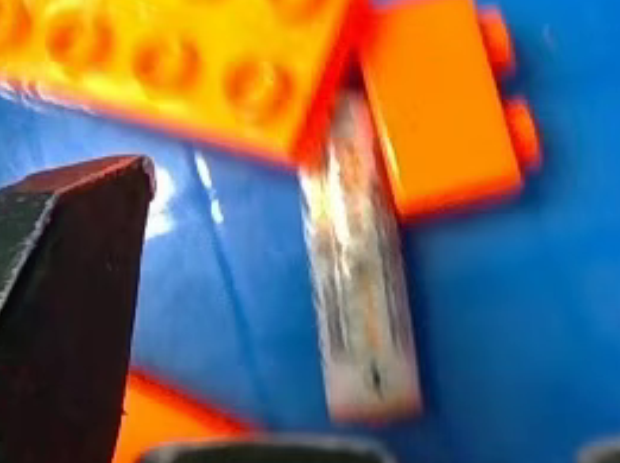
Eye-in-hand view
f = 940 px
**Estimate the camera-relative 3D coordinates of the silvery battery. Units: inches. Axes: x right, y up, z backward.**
(-0.1, -0.2, -4.9)

